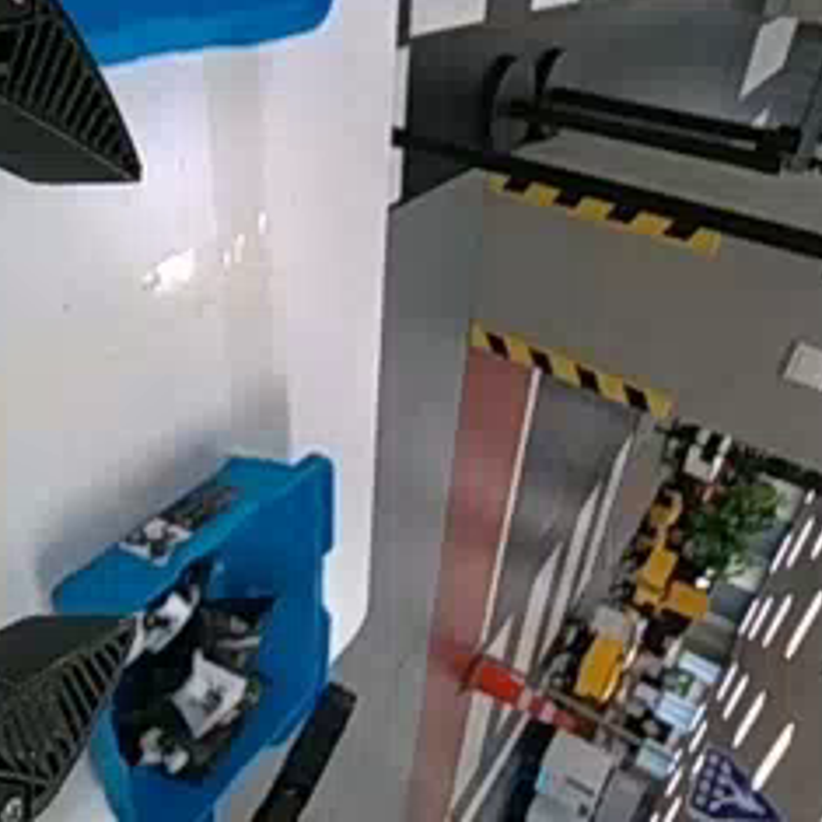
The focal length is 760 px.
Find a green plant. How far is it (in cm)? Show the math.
Position in the image: (736, 515)
Endpoints: (705, 506), (751, 539)
Size in the image = √((751 − 705)² + (539 − 506)²) = 57 px
True size ≈ 69.1 cm
Distance from the camera = focal length × true size ÷ size in the image = 760 × 69.1 ÷ 57 = 921.3 cm
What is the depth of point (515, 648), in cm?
603.2
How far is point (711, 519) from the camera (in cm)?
977.5
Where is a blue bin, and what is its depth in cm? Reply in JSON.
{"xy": [267, 540], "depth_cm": 66.2}
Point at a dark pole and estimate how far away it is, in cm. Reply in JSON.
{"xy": [785, 236], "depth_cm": 147.8}
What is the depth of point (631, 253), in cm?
246.6
